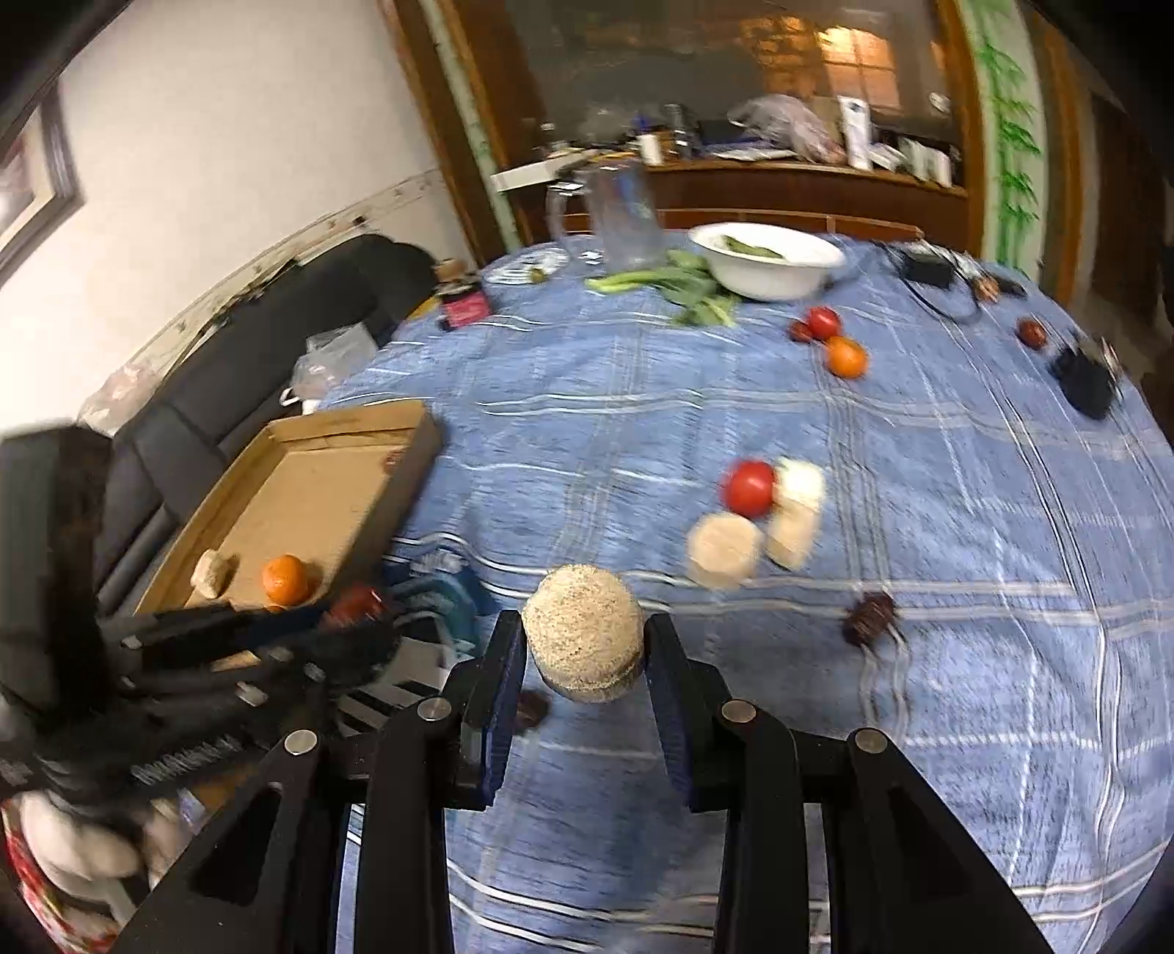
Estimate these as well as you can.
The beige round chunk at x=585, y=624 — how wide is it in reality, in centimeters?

Just about 2.7 cm.

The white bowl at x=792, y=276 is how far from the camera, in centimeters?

The depth is 33.5 cm.

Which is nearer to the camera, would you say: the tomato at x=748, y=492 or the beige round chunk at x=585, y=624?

The beige round chunk is nearer.

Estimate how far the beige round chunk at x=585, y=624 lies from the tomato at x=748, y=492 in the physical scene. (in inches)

Approximately 5.4 in.

